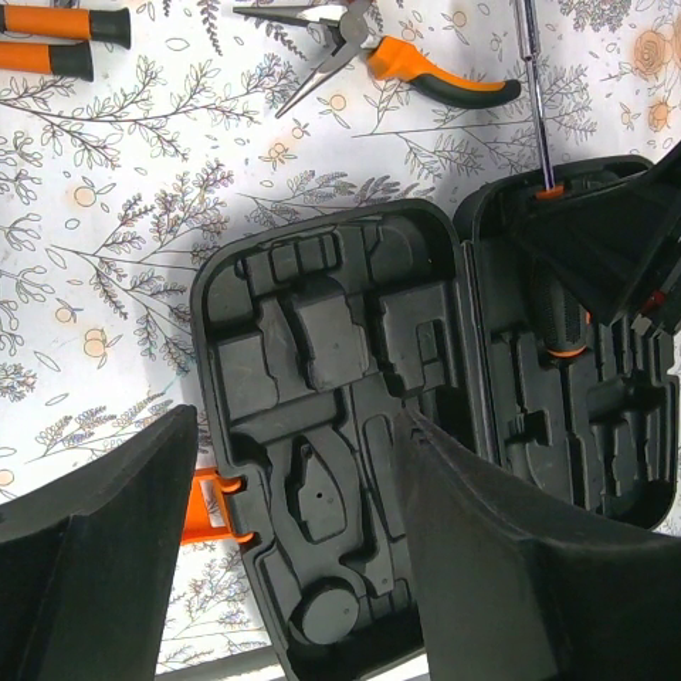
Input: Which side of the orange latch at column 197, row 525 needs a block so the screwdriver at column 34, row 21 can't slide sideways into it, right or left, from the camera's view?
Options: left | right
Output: left
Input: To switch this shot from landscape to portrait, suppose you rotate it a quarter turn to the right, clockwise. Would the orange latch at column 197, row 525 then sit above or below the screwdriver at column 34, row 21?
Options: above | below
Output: below
